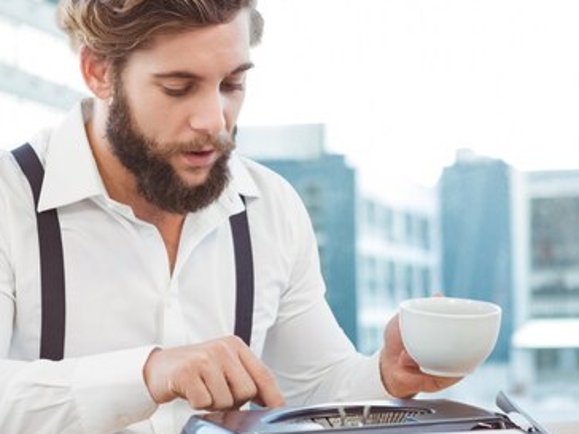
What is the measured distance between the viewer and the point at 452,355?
1099 mm

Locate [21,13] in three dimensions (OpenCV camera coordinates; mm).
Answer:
(-857, -651, 3531)

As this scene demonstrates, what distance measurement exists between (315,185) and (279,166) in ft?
0.50

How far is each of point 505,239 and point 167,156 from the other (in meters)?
2.68

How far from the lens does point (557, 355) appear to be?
4131mm

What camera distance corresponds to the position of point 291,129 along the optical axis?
3.84 metres

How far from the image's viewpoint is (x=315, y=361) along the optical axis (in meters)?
1.74

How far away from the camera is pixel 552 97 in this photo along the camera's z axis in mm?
3899

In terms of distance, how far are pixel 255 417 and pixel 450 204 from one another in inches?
121

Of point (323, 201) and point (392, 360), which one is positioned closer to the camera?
point (392, 360)

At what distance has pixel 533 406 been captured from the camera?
164 inches

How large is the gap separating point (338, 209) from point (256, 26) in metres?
2.29

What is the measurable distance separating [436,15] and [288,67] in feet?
1.81

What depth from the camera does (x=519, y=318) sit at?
413cm

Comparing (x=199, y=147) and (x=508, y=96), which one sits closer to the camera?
(x=199, y=147)

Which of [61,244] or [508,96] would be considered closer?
[61,244]

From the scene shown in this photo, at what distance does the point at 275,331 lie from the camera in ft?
5.92

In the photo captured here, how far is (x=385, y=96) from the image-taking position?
383cm

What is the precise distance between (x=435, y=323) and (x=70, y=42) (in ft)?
2.84

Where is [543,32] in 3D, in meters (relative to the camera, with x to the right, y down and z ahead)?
(0.87, -0.63, 3.87)

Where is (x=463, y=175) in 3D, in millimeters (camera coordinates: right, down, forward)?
(610, -145, 3958)
